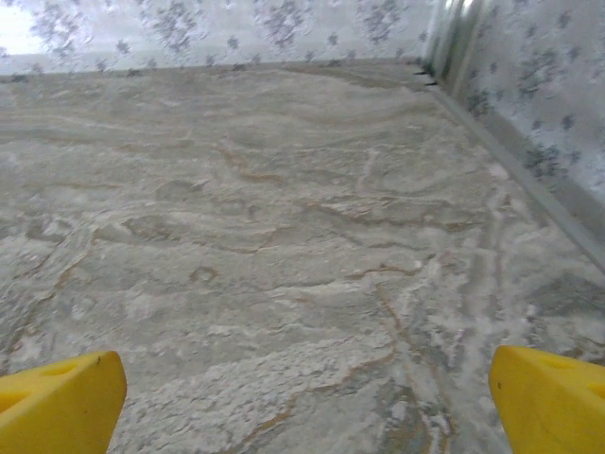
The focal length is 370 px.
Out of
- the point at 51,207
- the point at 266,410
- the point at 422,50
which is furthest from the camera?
the point at 422,50

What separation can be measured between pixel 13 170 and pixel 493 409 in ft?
1.09

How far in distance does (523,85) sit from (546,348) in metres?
0.29

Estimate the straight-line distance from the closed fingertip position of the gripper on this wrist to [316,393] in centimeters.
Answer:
8.1

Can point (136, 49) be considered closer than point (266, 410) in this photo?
No

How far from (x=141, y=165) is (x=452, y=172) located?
235mm

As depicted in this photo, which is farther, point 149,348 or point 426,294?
point 426,294

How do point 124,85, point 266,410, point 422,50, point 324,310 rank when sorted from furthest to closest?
1. point 422,50
2. point 124,85
3. point 324,310
4. point 266,410

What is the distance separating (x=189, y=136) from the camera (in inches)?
11.89

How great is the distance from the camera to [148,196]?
249 mm

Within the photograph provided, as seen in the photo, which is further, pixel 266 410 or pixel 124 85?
pixel 124 85

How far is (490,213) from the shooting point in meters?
0.25

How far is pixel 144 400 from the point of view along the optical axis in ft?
0.52

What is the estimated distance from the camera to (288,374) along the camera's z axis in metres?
0.17

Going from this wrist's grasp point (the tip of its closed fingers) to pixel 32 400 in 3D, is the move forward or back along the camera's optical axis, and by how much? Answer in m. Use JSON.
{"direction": "back", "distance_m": 0.025}

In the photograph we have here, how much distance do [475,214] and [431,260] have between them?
0.06 metres

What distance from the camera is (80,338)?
177 mm

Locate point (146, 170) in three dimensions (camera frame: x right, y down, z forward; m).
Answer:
(-0.115, -0.041, 0.269)

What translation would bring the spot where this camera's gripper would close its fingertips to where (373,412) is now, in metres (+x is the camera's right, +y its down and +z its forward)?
(0.029, 0.045, 0.066)

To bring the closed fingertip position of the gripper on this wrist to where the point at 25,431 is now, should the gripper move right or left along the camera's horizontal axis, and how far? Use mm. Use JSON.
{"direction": "left", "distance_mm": 49}

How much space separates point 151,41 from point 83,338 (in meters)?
0.33

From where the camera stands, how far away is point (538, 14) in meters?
0.34

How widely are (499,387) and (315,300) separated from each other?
11.5 cm

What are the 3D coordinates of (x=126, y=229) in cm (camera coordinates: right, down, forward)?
(-11.0, 0.1, 22.8)

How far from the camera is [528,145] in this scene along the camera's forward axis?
0.37 m

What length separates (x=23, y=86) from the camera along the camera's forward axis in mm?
349

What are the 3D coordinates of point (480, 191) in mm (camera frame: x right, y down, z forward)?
(129, -26, 269)
